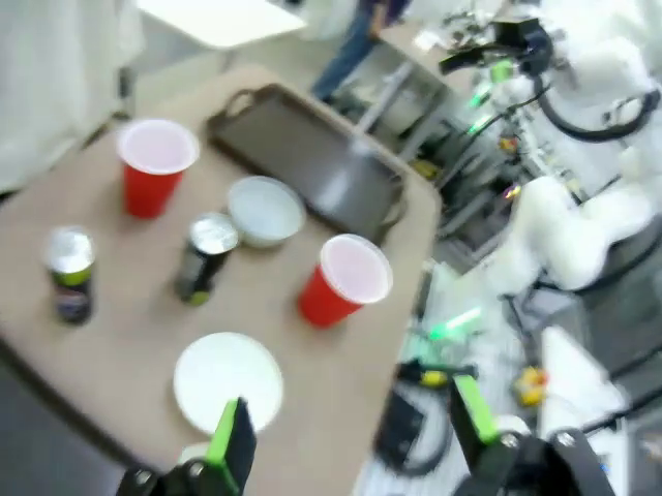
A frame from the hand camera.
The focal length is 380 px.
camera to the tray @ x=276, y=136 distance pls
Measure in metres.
0.702 m

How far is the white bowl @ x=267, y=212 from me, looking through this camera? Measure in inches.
22.6 in

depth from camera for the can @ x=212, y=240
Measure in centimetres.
36.6 cm

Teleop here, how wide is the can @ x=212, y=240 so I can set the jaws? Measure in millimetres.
42 mm

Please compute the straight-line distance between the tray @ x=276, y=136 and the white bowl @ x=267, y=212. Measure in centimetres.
20.8 cm

